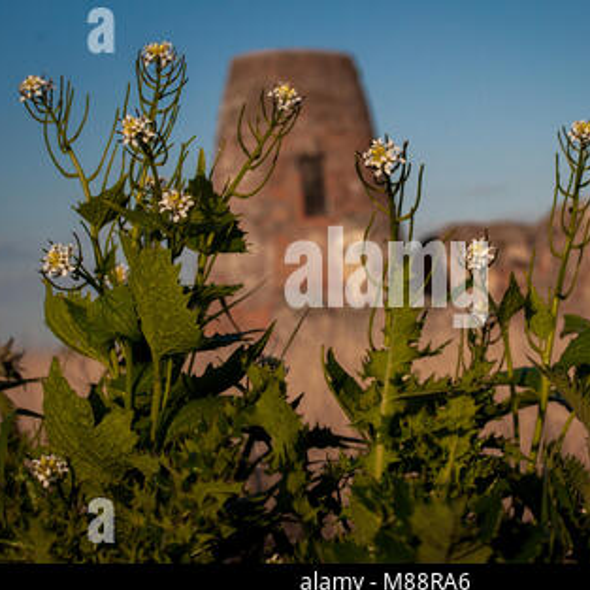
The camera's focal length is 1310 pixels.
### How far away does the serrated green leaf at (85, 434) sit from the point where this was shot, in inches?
32 inches

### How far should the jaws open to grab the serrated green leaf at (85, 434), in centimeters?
5 centimeters

